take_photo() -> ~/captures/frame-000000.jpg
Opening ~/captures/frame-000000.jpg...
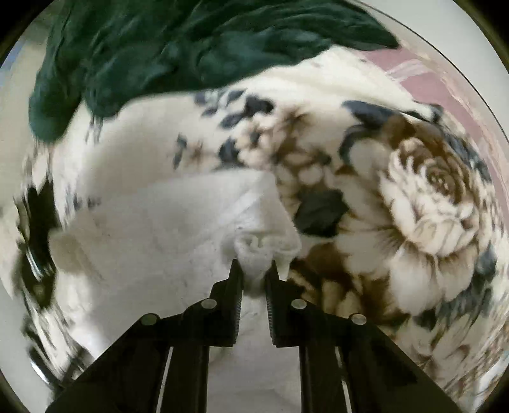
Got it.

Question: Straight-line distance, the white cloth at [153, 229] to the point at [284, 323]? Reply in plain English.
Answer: The white cloth at [153, 229] and the point at [284, 323] sit about 16 cm from each other.

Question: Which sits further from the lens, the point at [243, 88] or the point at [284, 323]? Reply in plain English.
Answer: Of the point at [284, 323] and the point at [243, 88], the more distant from the viewpoint is the point at [243, 88].

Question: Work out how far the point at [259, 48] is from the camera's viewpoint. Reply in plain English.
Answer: The camera is separated from the point at [259, 48] by 18 cm.

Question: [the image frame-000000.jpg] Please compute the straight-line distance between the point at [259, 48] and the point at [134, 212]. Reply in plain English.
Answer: In the real scene, the point at [259, 48] and the point at [134, 212] are separated by 25 cm, point to point.

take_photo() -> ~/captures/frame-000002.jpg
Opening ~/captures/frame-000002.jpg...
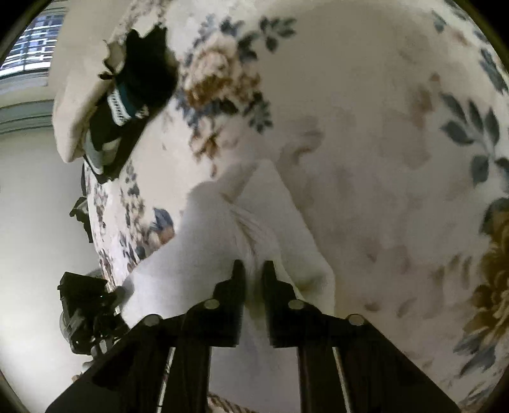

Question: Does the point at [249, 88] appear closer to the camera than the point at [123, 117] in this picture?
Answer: Yes

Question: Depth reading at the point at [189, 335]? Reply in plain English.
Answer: The point at [189, 335] sits 6 cm from the camera.

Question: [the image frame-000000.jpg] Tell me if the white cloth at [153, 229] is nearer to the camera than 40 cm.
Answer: Yes

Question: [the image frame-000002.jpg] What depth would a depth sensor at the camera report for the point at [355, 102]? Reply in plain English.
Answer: The point at [355, 102] is at a depth of 11 cm.

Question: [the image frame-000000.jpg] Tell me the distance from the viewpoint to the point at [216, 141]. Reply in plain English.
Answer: Relative to the camera, the point at [216, 141] sits at a depth of 19 cm.

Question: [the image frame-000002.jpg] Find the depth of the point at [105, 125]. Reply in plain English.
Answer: The camera sees the point at [105, 125] at a depth of 22 cm.

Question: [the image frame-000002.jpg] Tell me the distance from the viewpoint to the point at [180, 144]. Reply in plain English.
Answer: The point at [180, 144] appears at a camera distance of 24 cm.

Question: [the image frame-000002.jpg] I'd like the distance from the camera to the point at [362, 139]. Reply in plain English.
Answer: Relative to the camera, the point at [362, 139] sits at a depth of 12 cm.

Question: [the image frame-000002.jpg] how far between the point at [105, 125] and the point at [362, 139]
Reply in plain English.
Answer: The segment joining the point at [105, 125] and the point at [362, 139] has a length of 35 cm.

